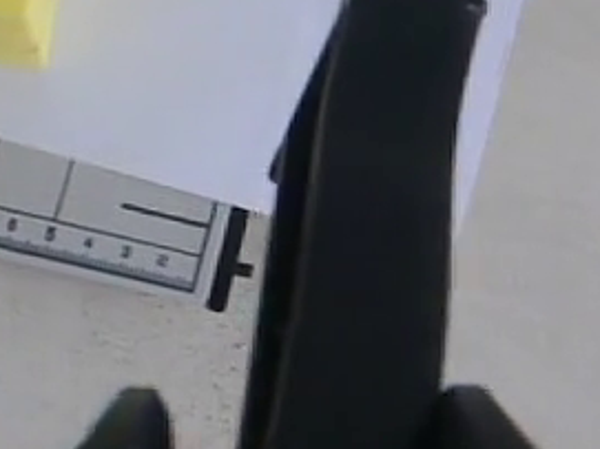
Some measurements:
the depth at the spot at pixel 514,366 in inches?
About 13.3 inches
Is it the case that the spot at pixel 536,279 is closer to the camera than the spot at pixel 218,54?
No
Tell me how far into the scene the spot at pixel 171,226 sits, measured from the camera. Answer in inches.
About 11.3 inches
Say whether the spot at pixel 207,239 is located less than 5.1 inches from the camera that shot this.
No
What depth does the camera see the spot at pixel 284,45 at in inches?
About 11.6 inches
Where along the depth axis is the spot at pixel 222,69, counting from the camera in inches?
About 11.5 inches
